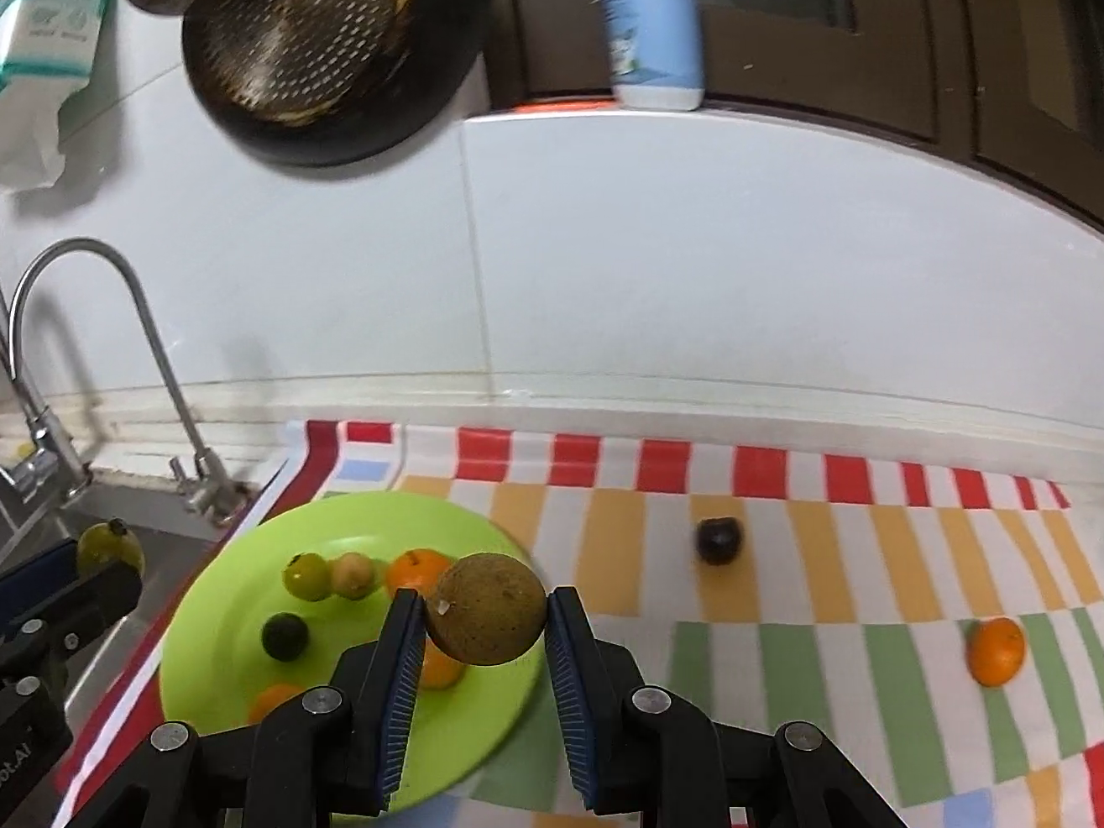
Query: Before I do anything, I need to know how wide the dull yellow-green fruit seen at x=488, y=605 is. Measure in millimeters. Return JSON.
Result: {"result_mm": 27}
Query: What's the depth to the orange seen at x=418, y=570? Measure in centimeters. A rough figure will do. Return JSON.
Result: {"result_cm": 27}
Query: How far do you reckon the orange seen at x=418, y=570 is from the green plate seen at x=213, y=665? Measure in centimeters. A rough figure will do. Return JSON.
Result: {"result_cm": 14}
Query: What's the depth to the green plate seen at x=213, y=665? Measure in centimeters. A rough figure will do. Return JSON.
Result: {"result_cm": 25}
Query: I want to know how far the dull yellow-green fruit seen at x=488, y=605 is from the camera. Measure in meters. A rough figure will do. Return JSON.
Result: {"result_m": 0.11}
